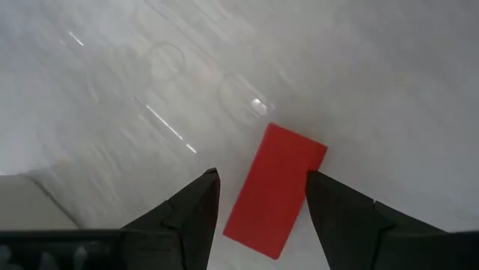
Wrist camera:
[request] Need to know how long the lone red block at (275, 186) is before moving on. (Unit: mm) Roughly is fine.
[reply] 59
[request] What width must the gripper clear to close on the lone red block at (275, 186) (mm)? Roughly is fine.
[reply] 29
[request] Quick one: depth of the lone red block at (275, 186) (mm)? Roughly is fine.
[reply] 115
